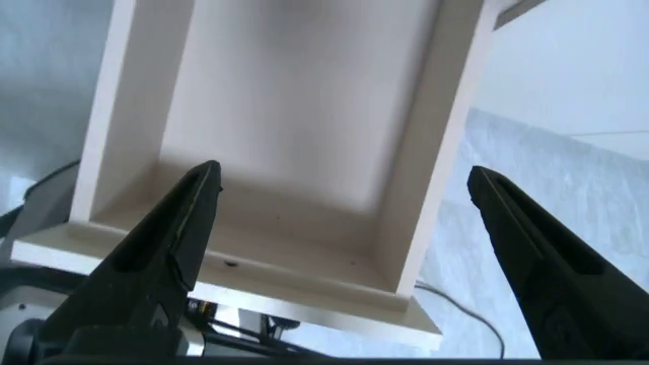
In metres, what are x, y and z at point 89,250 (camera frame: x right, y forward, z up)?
(-0.201, 0.287, -0.060)

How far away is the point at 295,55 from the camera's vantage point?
1.401ft

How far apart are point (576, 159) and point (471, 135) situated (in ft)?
0.997

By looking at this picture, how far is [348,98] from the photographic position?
0.443 m

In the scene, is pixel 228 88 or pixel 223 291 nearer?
pixel 223 291

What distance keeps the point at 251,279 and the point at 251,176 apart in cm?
16.0

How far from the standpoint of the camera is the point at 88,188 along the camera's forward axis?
0.992 feet

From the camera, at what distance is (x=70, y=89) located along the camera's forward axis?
72.0 cm

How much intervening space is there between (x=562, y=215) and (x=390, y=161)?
695mm

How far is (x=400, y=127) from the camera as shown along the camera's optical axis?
0.451 m

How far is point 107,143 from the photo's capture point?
1.000 ft

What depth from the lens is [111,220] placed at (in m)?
0.326

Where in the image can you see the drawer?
(426,192)

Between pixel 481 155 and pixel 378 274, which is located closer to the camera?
pixel 378 274

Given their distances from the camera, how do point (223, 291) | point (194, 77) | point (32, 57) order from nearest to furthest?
point (223, 291) → point (194, 77) → point (32, 57)

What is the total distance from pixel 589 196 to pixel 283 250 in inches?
35.12

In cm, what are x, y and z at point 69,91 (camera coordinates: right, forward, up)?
(-55.1, 72.0, 19.7)

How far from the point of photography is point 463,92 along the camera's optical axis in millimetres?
328
